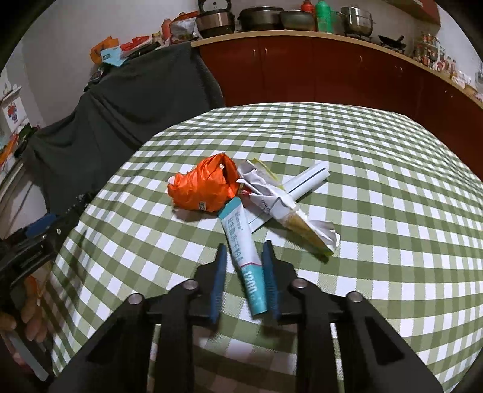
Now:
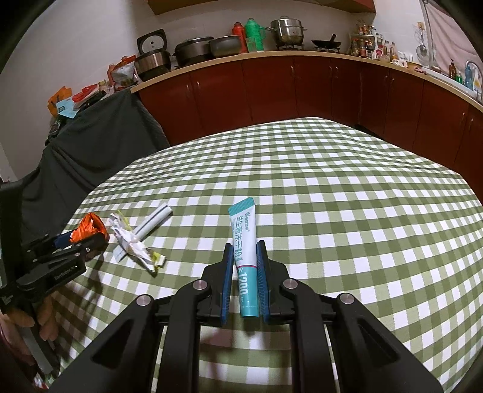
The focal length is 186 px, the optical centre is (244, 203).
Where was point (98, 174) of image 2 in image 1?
[141, 126]
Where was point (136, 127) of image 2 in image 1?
[192, 82]
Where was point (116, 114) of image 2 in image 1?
[171, 66]
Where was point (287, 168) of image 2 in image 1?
[409, 159]
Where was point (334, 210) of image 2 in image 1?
[452, 210]
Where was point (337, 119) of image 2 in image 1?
hidden
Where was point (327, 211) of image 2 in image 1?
[450, 209]
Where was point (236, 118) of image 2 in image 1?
[299, 92]
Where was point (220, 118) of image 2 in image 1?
[283, 89]
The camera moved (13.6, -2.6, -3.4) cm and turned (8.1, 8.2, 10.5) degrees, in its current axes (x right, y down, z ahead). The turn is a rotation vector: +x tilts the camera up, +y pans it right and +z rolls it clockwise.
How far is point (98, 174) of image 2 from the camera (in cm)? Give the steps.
Match in image 1: (141, 126)
Lens distortion: too large to triangulate
Depth ~ 106.7 cm
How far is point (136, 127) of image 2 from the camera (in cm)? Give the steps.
Match in image 1: (192, 82)
Lens distortion: too large to triangulate
Depth ~ 101.2 cm
